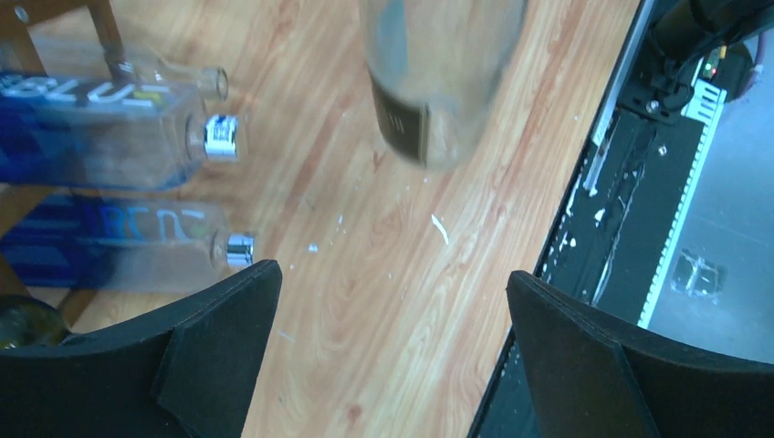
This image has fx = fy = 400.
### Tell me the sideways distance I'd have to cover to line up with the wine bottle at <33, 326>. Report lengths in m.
0.221 m left

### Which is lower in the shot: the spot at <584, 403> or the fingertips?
the spot at <584, 403>

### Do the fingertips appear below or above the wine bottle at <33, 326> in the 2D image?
above

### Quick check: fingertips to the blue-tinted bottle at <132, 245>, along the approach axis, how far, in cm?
10.4 cm

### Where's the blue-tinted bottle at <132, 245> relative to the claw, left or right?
left

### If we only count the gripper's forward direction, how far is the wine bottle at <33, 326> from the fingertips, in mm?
19 mm

